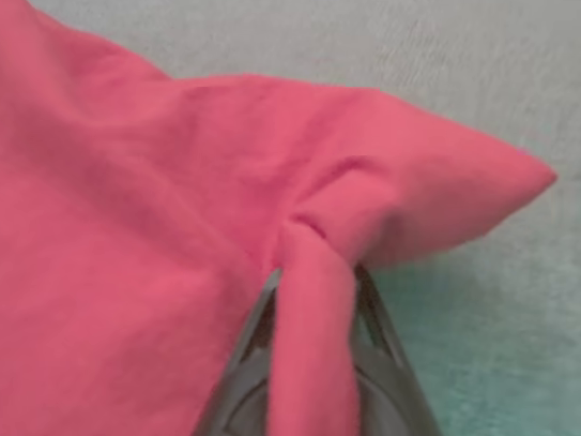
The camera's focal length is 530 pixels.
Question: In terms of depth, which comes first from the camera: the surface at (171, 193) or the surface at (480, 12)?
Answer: surface at (171, 193)

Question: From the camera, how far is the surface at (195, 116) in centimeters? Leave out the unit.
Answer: 13.3

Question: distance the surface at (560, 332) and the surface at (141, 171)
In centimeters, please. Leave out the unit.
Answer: 10.1

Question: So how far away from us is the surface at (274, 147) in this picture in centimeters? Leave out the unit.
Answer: 12.7

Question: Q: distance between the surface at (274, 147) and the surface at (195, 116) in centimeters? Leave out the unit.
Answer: 2.2

